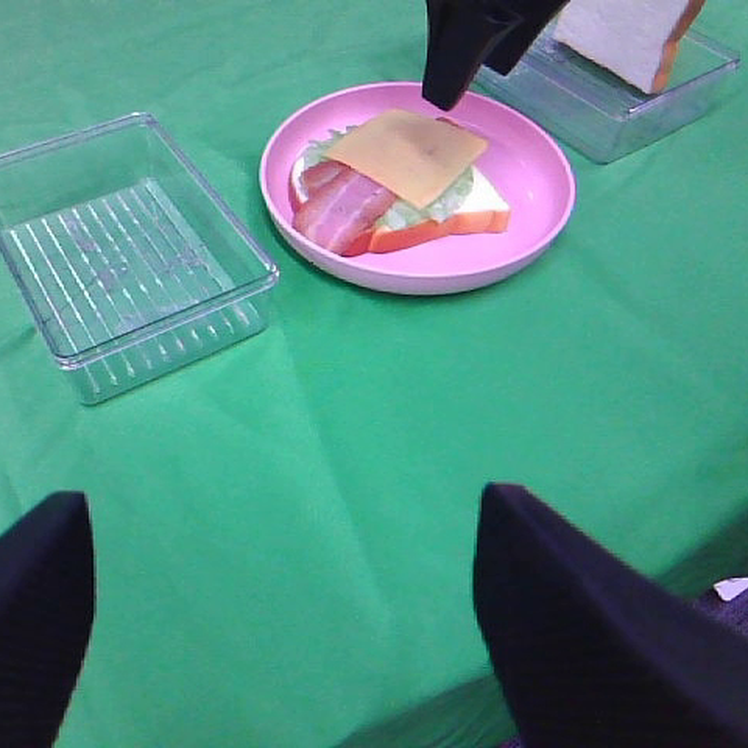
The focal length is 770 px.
- Compared with 0.26 m, is the sandwich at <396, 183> wider? True or false?
= false
- Horizontal direction for moving the plate at <524, 162> to the sandwich? (left/right)
= left
